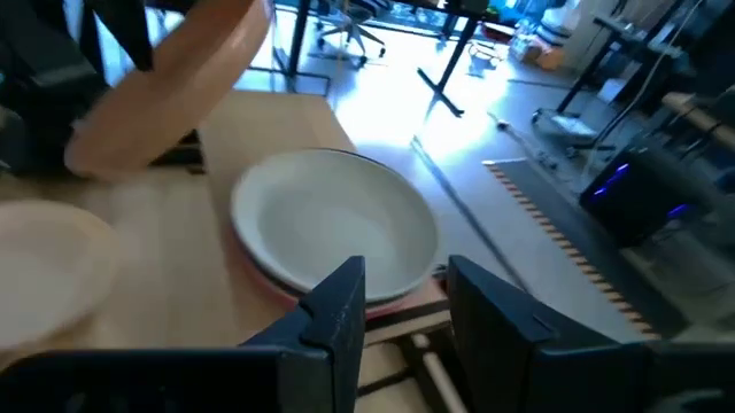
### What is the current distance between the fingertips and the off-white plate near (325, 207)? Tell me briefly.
Around 27.5 cm to the off-white plate near (325, 207).

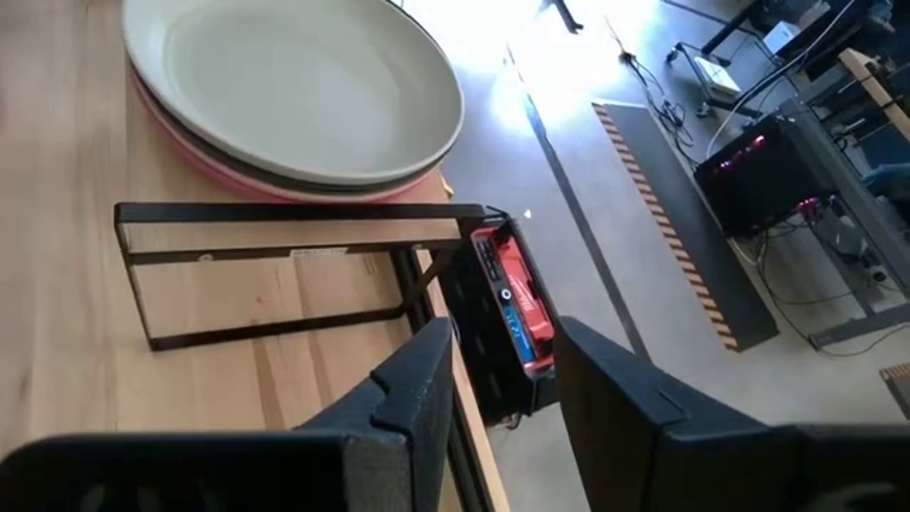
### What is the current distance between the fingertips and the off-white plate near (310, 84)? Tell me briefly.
Around 25.4 cm to the off-white plate.

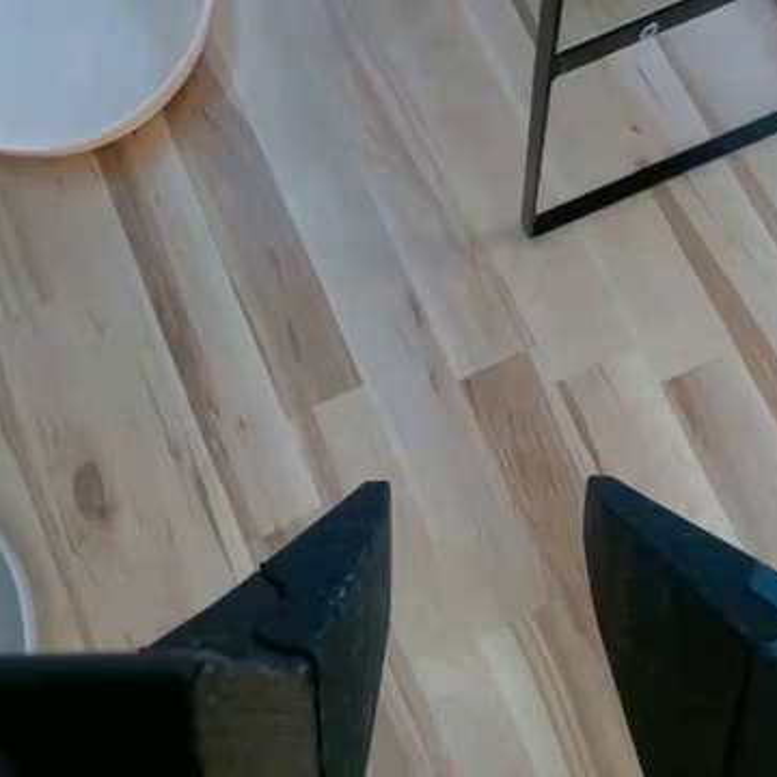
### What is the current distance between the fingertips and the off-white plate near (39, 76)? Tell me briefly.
Around 42.9 cm to the off-white plate near (39, 76).

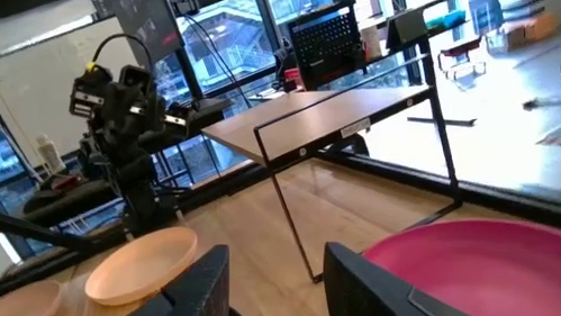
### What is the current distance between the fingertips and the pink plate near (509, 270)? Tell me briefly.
Around 29.3 cm to the pink plate near (509, 270).

